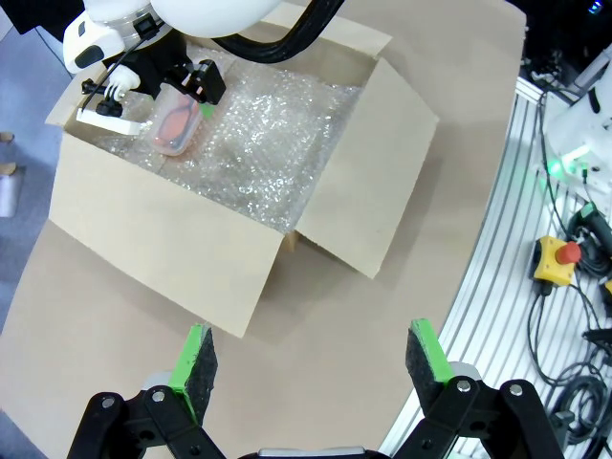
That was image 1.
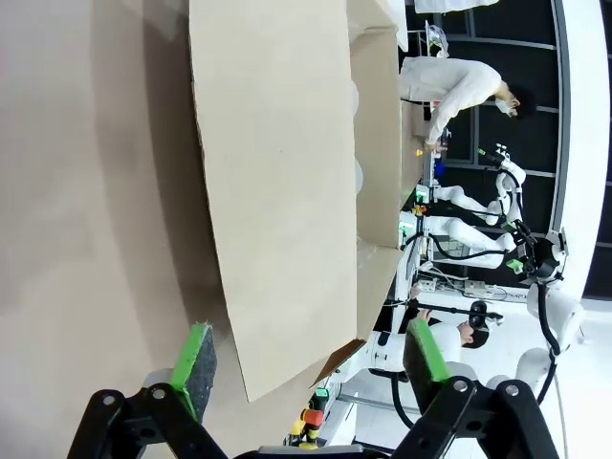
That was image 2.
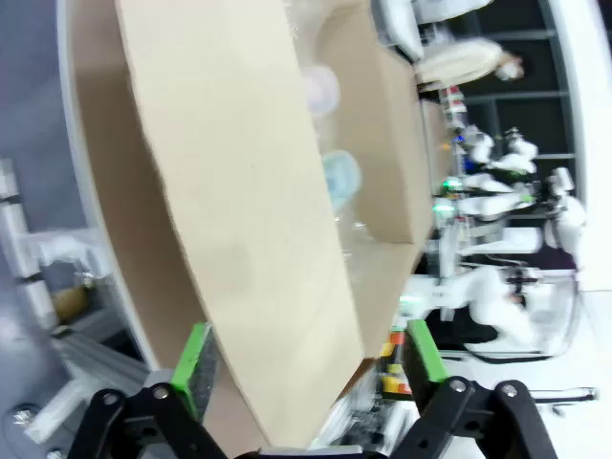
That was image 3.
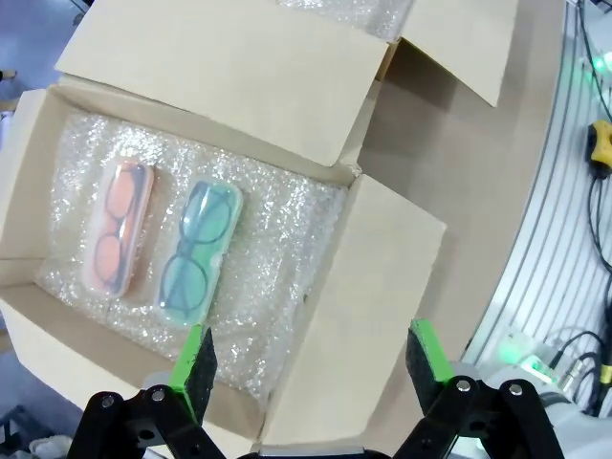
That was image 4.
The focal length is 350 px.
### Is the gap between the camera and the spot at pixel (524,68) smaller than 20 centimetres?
No.

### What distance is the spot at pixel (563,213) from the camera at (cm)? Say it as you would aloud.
Fifty centimetres.

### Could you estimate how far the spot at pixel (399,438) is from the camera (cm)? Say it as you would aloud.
Thirty-six centimetres.

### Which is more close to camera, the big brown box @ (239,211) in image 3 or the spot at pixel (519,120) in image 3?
The big brown box @ (239,211) in image 3.

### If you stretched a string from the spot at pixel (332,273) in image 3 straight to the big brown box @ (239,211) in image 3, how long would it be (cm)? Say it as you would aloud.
Ten centimetres.

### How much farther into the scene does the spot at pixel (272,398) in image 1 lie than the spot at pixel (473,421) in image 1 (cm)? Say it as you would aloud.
Thirty-one centimetres.

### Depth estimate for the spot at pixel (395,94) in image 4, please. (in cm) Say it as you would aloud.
Thirty-seven centimetres.

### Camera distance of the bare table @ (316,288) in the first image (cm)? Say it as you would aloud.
Forty-three centimetres.

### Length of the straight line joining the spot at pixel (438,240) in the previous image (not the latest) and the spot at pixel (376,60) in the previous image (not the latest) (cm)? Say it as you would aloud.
Two hundred thirteen centimetres.

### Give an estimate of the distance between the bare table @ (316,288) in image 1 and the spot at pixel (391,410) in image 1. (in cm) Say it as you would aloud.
Nineteen centimetres.

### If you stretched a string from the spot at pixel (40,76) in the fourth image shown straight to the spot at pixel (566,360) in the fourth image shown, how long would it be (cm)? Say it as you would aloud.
Two hundred thirty-five centimetres.

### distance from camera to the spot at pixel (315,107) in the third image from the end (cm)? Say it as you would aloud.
Twenty-three centimetres.

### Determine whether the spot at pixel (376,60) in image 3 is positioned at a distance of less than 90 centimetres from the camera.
Yes.

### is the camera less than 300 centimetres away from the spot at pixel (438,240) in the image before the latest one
Yes.

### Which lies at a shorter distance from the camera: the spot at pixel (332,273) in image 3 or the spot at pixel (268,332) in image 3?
The spot at pixel (268,332) in image 3.

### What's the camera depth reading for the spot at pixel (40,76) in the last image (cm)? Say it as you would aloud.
One hundred thirty-three centimetres.

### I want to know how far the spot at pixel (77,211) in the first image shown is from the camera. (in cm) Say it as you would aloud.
Thirty-nine centimetres.

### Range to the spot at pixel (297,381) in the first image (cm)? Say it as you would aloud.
Forty centimetres.

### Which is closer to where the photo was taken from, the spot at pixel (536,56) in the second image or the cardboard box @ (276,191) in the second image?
The cardboard box @ (276,191) in the second image.

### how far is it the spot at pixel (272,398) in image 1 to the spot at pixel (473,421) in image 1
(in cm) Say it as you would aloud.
Thirty-six centimetres.

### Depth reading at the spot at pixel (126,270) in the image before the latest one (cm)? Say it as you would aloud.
Twenty centimetres.

